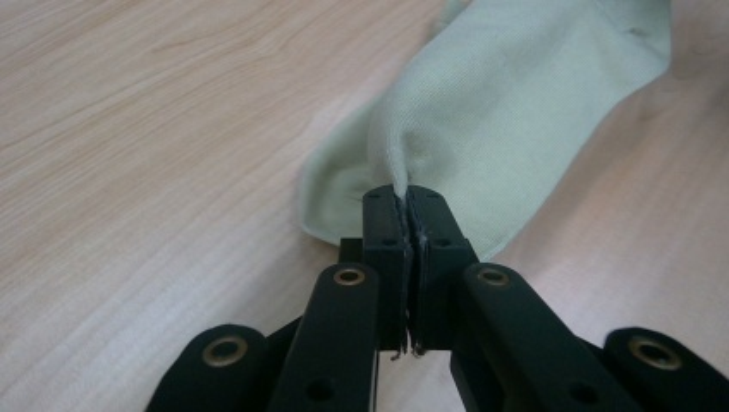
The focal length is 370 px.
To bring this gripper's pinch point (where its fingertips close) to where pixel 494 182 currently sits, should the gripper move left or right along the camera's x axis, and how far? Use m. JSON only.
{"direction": "right", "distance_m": 0.039}

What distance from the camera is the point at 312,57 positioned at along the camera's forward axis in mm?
217

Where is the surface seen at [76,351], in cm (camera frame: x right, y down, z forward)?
(-11.4, 5.7, 14.7)

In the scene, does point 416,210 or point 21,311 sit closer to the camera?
point 416,210

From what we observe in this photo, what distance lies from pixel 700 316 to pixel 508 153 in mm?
121

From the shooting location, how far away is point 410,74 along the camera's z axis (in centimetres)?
12.3

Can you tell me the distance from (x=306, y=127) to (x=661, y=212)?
18.7 centimetres

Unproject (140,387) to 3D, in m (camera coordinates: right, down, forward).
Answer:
(-0.087, 0.070, 0.143)

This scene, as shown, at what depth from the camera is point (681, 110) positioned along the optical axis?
0.717ft

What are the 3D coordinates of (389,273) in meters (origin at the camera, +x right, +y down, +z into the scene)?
(0.005, 0.015, 0.082)

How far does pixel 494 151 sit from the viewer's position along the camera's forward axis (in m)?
0.140

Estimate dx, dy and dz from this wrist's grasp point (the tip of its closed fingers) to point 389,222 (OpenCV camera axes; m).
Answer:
(-0.003, -0.004, -0.021)

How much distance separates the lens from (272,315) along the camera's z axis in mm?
157

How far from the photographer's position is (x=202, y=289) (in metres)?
0.160

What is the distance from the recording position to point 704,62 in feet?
0.775

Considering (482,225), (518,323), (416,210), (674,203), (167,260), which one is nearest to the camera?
(518,323)

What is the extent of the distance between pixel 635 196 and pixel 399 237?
0.556ft

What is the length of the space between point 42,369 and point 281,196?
0.375 feet

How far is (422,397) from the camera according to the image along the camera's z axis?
0.148m

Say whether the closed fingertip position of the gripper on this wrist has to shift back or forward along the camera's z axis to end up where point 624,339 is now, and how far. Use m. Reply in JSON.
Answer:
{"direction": "back", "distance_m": 0.053}

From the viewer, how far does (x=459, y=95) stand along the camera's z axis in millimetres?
125

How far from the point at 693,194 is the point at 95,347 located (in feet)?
0.953

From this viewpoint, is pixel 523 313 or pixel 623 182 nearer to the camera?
pixel 523 313

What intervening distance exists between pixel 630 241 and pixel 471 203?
0.336 feet

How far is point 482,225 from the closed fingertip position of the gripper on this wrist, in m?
0.040

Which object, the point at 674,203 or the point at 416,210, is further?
the point at 674,203

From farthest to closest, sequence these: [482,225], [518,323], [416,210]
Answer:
[482,225] → [416,210] → [518,323]
